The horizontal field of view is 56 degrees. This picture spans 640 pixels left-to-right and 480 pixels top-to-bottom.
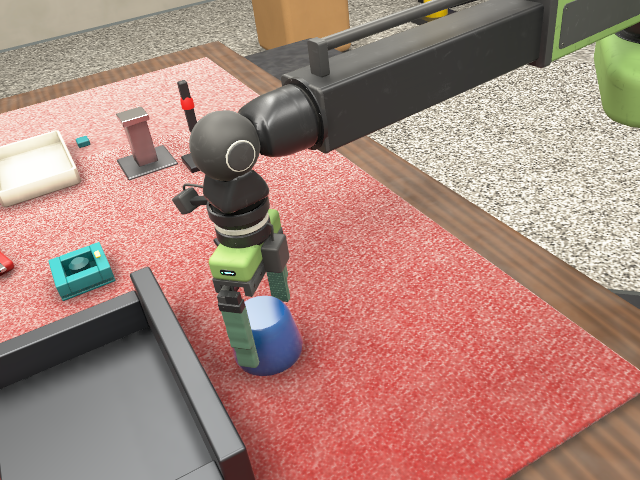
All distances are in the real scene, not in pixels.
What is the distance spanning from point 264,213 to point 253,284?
81 mm

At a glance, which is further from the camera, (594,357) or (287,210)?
(287,210)

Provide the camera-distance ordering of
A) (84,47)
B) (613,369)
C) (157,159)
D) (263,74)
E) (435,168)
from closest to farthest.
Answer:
(613,369), (157,159), (263,74), (435,168), (84,47)

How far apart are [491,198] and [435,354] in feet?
6.361

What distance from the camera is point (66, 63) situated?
15.865ft

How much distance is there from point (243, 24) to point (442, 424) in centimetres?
499.9

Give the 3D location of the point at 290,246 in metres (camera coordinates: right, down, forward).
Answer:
(-0.049, 0.011, 1.008)

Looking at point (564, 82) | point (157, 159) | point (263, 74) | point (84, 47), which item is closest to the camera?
point (157, 159)

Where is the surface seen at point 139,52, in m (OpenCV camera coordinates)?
(-1.451, -1.507, 4.858)

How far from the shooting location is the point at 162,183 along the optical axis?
1.235 meters

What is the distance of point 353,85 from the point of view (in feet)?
2.143

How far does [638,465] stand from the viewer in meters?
0.635

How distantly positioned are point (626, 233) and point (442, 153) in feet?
3.148

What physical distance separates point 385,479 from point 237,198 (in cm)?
33.8

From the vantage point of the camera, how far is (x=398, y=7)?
199.91 inches

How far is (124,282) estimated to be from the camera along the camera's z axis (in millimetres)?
978

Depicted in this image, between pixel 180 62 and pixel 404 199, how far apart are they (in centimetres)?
108.1

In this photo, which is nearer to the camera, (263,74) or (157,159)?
(157,159)

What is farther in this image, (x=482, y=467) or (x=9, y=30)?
(x=9, y=30)

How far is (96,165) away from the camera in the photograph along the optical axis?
1.336 m

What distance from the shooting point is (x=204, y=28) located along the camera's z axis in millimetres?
5211

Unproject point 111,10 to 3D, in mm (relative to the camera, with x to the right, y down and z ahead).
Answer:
(-1951, -2148, 5656)

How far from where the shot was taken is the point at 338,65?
0.683 m
